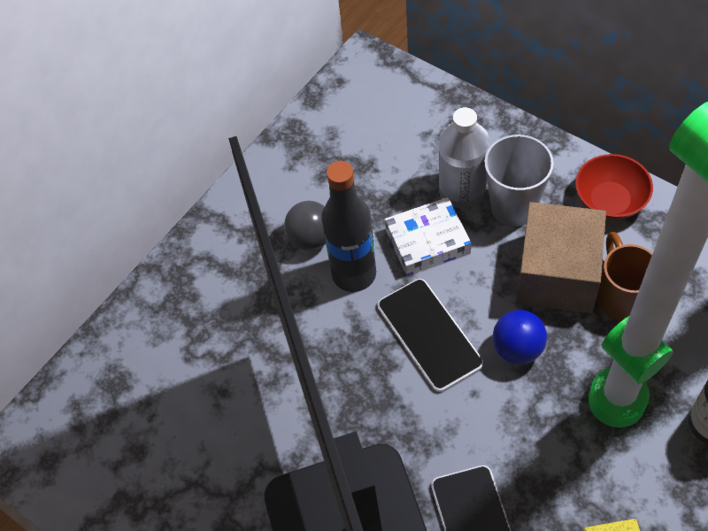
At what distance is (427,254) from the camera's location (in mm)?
1340

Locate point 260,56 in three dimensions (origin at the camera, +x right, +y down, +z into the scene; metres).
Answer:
(-0.135, -0.302, 1.478)

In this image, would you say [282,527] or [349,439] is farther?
[282,527]

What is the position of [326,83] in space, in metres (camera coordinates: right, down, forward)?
(-0.042, -0.273, 1.535)

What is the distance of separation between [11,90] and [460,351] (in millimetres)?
612

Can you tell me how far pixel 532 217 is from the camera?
129.4 centimetres

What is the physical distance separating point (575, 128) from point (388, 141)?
14.95 inches

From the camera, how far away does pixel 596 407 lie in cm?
121.7

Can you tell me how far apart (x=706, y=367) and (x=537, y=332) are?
219 millimetres

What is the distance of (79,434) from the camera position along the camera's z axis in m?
1.276

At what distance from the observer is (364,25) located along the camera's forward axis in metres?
2.609

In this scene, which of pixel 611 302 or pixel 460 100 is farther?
pixel 460 100

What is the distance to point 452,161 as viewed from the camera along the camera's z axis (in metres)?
1.319

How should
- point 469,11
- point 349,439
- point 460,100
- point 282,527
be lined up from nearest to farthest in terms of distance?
1. point 349,439
2. point 282,527
3. point 460,100
4. point 469,11

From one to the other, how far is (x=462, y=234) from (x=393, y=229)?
0.092m

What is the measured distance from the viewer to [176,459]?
1250 mm

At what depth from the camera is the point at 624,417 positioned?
47.37 inches

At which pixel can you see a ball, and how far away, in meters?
[519,336], 1.231 meters
